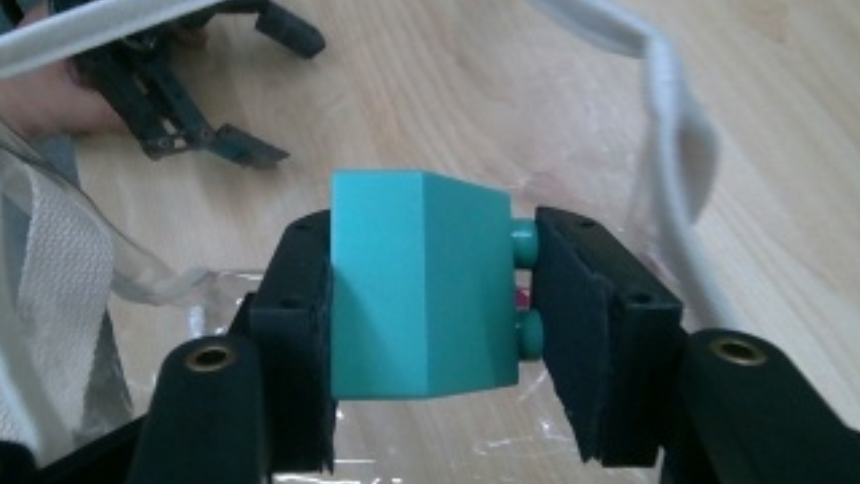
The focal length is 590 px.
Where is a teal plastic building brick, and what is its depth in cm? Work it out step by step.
Location: (425, 251)
Edges: (434, 176), (434, 396)
Span in the image = 396 - 176 = 220 px
Real span: about 3.1 cm
Distance = focal length * real span / span in the image = 590 * 3.1 / 220 = 8.3 cm
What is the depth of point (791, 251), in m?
0.295
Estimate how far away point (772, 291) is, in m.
0.290
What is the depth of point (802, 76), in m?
0.328
